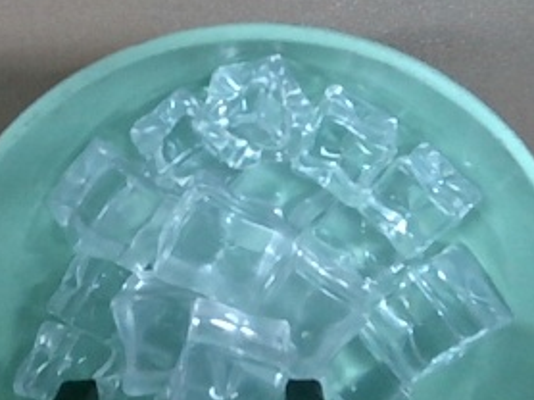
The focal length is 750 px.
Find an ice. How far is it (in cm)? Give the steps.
Location: (346, 150)
Endpoints: (323, 185), (370, 106)
Span in pixels = sqrt((370 - 323)^2 + (185 - 106)^2) = 92 px
Physical span ≈ 2.1 cm
Distance = focal length * physical span / span in pixels = 750 * 2.1 / 92 = 17.1 cm
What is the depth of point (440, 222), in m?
0.167
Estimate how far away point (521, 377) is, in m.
0.160
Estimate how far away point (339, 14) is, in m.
0.189
